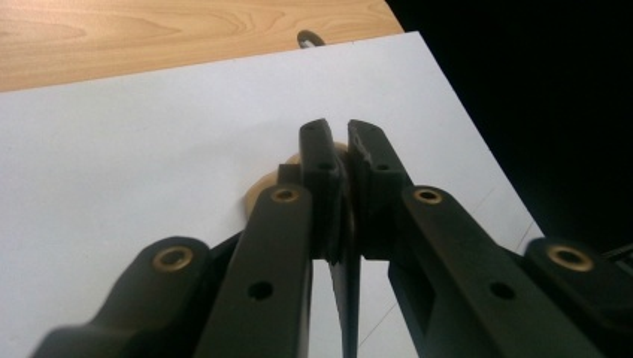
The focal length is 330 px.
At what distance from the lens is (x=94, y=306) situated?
0.198 meters

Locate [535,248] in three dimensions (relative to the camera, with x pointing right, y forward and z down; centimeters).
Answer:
(4.5, 6.6, 1.4)

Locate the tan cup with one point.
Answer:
(256, 191)

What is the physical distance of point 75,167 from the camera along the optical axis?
21.8 cm

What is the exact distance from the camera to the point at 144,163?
24.4 cm

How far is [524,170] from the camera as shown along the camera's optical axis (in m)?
1.121

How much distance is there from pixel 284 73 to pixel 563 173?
3.589ft

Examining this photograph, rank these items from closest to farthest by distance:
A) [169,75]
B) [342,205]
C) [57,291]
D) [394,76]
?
[342,205]
[57,291]
[169,75]
[394,76]

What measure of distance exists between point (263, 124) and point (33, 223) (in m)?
0.190

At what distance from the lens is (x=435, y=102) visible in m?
0.522

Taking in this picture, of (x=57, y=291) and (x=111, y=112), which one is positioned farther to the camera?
(x=111, y=112)

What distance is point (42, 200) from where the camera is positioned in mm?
202

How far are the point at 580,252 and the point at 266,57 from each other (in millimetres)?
341

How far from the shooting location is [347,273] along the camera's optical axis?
0.307 ft

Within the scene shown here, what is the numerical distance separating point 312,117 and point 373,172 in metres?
0.282

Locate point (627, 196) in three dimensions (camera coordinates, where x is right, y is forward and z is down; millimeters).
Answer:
(934, 966, 51)

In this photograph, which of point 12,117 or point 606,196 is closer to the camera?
point 12,117

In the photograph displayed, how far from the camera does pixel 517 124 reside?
1081 millimetres
